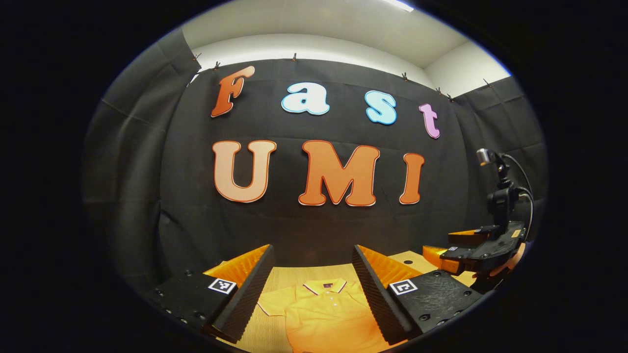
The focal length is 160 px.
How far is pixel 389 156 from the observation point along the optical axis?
0.75 m

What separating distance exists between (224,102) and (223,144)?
0.31 meters

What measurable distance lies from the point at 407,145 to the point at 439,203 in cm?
49.2

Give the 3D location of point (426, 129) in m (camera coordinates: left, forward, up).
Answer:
(-0.732, 0.779, 0.373)

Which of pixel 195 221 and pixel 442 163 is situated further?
pixel 442 163

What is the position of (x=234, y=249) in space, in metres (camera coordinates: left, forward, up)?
(0.417, 0.675, -0.419)

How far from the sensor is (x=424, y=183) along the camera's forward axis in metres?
0.77

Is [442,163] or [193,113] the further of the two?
[442,163]

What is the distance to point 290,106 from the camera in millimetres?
717

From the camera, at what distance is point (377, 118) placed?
0.75m

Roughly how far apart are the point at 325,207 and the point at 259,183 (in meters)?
0.33

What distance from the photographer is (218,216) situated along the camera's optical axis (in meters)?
0.68

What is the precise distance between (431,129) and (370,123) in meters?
0.49

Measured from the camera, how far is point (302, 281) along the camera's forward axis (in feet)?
1.85

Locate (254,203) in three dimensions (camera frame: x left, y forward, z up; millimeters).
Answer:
(277, 692, -125)

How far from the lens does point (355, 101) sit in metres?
0.74

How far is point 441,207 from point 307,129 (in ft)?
3.29

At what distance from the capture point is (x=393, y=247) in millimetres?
767

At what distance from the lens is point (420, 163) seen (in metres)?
0.77

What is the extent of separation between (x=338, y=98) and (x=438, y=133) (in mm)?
742
